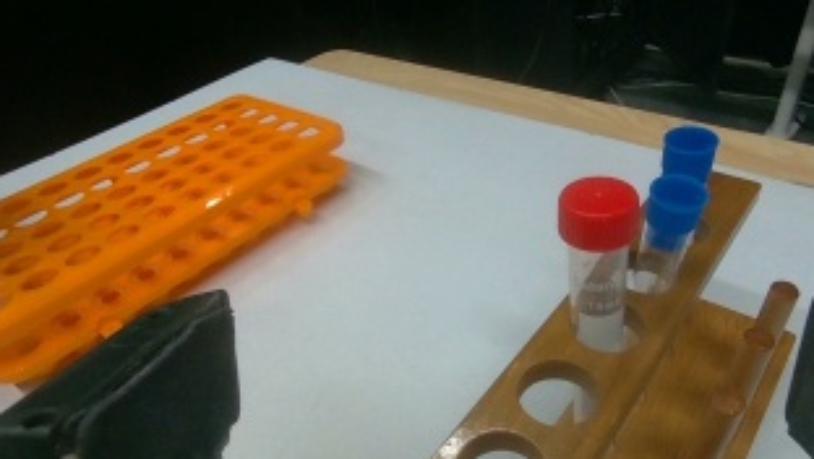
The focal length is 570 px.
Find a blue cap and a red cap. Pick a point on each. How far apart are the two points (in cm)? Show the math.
Blue cap: at (679, 194), depth ≈ 16.4 cm
Red cap: at (598, 202), depth ≈ 14.5 cm
Difference across the image ≈ 2.9 cm
Depth difference = 16.4 − 14.5 = 1.9 cm
Total distance = √(difference across the image² + depth difference²) = √(2.9² + 1.9²) = 3.5 cm
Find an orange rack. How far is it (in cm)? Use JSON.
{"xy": [95, 246], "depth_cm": 30.0}
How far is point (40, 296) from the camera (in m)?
0.270
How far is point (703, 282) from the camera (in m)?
0.191
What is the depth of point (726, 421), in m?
0.167
